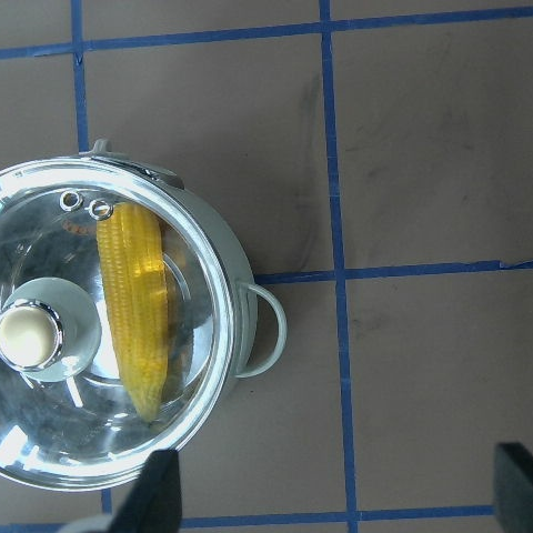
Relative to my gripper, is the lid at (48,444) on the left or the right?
left
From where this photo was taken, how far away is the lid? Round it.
39 centimetres
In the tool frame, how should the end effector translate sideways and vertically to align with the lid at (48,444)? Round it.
left 20 centimetres, down 10 centimetres
